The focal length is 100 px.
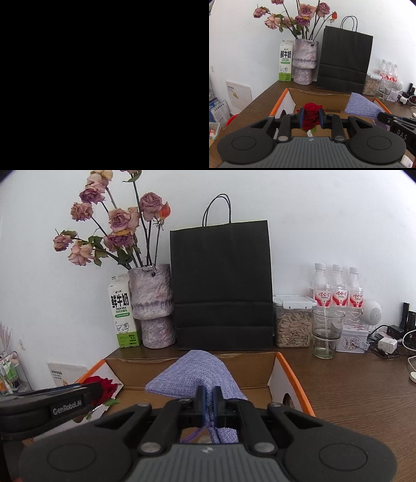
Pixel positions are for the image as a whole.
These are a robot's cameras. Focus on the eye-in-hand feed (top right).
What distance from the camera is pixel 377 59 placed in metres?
0.509

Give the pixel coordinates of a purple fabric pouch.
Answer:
(360, 106)

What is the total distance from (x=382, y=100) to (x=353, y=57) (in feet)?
0.974

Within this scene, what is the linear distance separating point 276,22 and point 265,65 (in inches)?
14.98

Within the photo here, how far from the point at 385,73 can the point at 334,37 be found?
0.398 metres

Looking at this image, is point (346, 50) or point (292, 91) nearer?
point (292, 91)

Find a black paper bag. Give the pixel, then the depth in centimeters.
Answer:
[343, 59], 45.3 centimeters

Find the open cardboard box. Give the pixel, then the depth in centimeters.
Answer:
(329, 99), 32.4 centimeters

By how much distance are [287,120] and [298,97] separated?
241 mm

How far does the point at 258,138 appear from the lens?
5.3 centimetres

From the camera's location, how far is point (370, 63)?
1.744 feet

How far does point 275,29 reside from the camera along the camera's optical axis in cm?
53.5

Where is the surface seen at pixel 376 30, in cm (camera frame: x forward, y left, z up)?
(43.7, -42.0, 36.5)

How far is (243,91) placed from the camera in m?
0.773

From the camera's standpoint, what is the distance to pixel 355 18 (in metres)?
0.439

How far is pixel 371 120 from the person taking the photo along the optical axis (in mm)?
295

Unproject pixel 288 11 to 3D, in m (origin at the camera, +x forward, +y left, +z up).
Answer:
(0.473, 0.147, 0.486)

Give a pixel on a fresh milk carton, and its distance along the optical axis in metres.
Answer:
(285, 60), 0.510 metres

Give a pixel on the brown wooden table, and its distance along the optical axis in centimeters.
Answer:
(261,102), 33.6 centimeters

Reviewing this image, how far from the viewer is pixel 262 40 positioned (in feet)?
1.881

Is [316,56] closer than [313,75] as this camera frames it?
Yes

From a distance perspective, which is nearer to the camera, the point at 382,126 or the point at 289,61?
the point at 382,126
